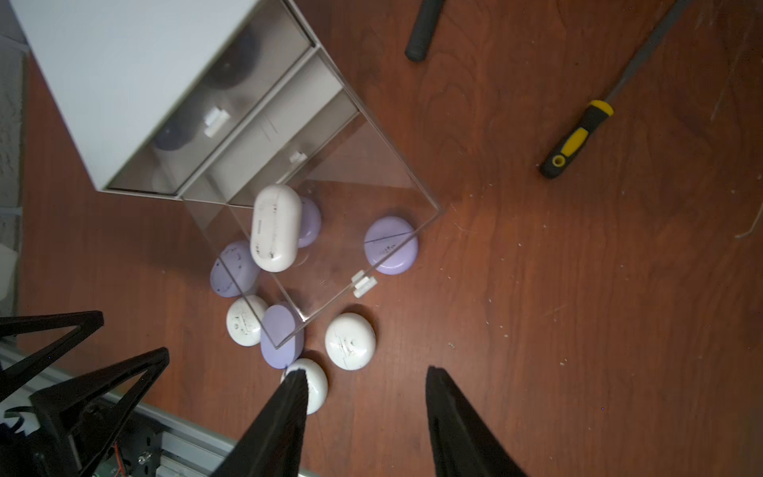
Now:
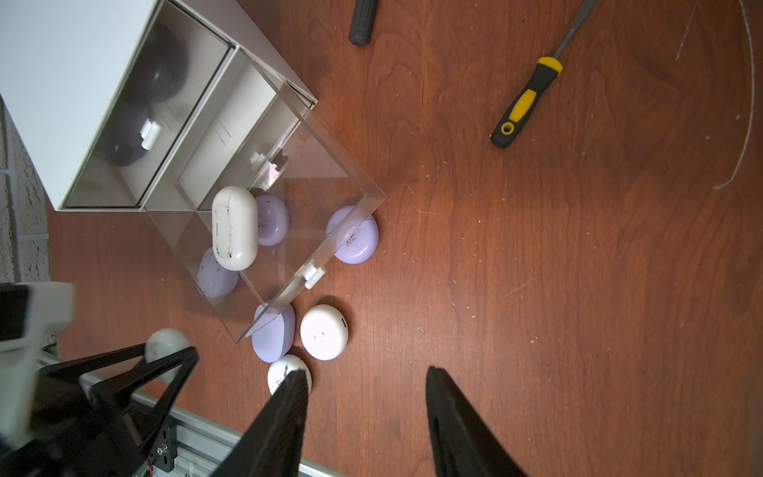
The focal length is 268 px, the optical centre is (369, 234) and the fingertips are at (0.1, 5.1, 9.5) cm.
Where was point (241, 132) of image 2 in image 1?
[290, 129]
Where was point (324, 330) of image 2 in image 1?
[353, 340]
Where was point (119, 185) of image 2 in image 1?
[158, 170]
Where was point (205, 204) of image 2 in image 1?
[238, 199]
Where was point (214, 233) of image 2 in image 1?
[255, 230]
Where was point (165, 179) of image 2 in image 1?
[207, 169]
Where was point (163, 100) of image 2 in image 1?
[223, 89]
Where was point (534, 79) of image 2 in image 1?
[585, 119]
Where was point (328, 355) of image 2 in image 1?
[354, 366]
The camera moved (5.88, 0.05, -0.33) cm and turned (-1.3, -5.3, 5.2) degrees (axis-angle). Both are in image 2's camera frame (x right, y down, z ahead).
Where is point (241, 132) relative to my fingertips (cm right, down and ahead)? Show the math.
Match in image 1: (290, 129)
Lens distortion: small
Without the rotation = (290, 129) rotated by (1.3, 5.3, -5.2) degrees = (306, 131)
Disparity in x = 306 - 241 = 65 px
Pixels from centre = 306 - 369 = -63 px
Depth = (focal length · move right - pixels from centre · move ahead) / disparity = (268 · 5.88 - (-63) · (-0.33)) / 65 = (1575.84 - 20.79) / 65 = 1555.05 / 65 = 23.9 cm
Right of the camera ≈ -11.4 cm
Down from the camera ≈ -8.5 cm
From the fingertips = (right, down, depth) - fingertips = (-11.4, -8.5, 23.9) - (0.1, 5.1, 9.5) = (-11.5, -13.6, 14.4) cm
Between the fingers? no
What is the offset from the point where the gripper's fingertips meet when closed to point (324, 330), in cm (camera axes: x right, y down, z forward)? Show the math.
Match in image 1: (353, 340)
Lens distortion: small
Without the rotation = (353, 340) rotated by (1.3, 5.3, -5.2) degrees = (387, 333)
Disparity in x = 387 - 324 = 63 px
Pixels from centre = 387 - 369 = 18 px
Depth = (focal length · move right - pixels from centre · move ahead) / disparity = (268 · 5.88 - 18 · (-0.33)) / 63 = (1575.84 - (-5.94)) / 63 = 1581.78 / 63 = 25.1 cm
Right of the camera ≈ -4.2 cm
Down from the camera ≈ 8.5 cm
From the fingertips = (right, down, depth) - fingertips = (-4.2, 8.5, 25.1) - (0.1, 5.1, 9.5) = (-4.3, 3.4, 15.6) cm
Between the fingers? no
